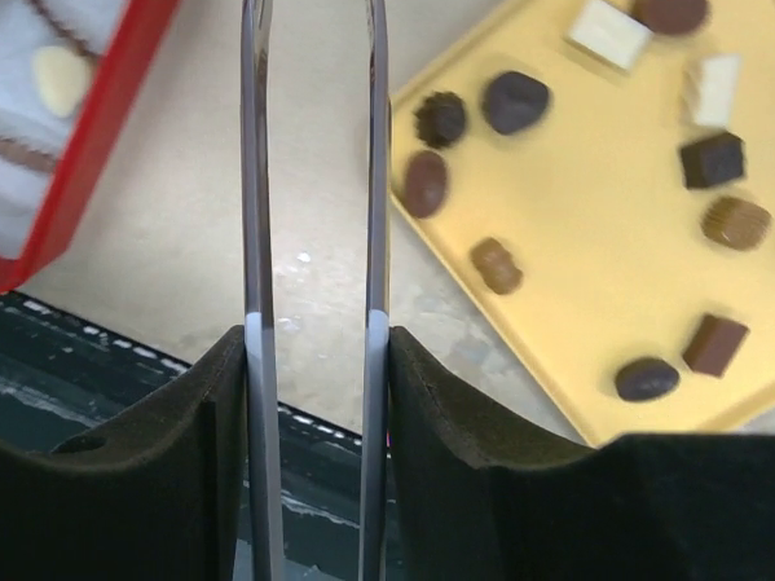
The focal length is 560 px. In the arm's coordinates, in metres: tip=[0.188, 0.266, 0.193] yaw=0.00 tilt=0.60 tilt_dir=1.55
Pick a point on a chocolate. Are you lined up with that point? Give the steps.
Chocolate: at (518, 96)
Going straight down, the gripper lands at: (319, 211)
Error right in the image ≈ 0.100 m
Error up in the image ≈ 0.063 m
Image right, in the arm's axes = (cos(yaw), sin(yaw)) = (cos(0.00), sin(0.00)) = (1.000, 0.000)
Image up, in the arm's axes = (-sin(yaw), cos(yaw)) = (0.000, 1.000)
Move = error right · image right + error up · image up = 0.100 · (1.000, 0.000) + 0.063 · (0.000, 1.000) = (0.100, 0.063) m
Target = tip + move = (0.188, 0.266) + (0.100, 0.063) = (0.288, 0.329) m
Distance to move = √(0.100² + 0.063²) = 0.118 m
Lined up (within 0.02 m)? 0.118 ≥ 0.02, so no
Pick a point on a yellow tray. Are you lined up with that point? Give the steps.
Yellow tray: at (567, 189)
Going straight down, the gripper lands at: (319, 211)
Error right in the image ≈ 0.141 m
Error up in the image ≈ 0.012 m
Image right, in the arm's axes = (cos(yaw), sin(yaw)) = (cos(0.00), sin(0.00)) = (1.000, 0.000)
Image up, in the arm's axes = (-sin(yaw), cos(yaw)) = (0.000, 1.000)
Move = error right · image right + error up · image up = 0.141 · (1.000, 0.000) + 0.012 · (0.000, 1.000) = (0.141, 0.012) m
Target = tip + move = (0.188, 0.266) + (0.141, 0.012) = (0.329, 0.278) m
Distance to move = √(0.141² + 0.012²) = 0.142 m
Lined up (within 0.02 m)? 0.142 ≥ 0.02, so no
